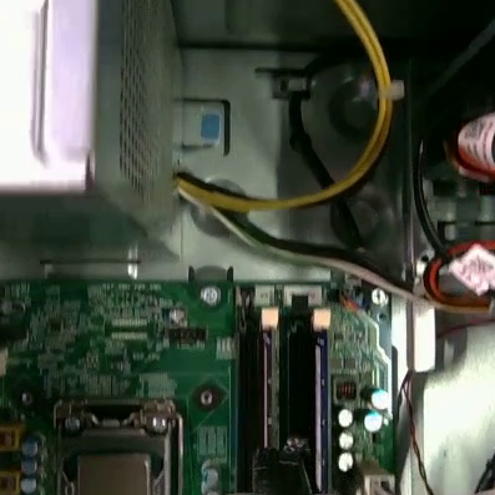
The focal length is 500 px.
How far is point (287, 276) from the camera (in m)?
0.223
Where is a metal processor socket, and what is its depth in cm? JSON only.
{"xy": [115, 463], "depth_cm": 20.2}
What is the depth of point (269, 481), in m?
0.127
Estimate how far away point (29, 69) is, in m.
0.071
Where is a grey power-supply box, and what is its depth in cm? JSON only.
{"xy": [0, 82], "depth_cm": 7.1}
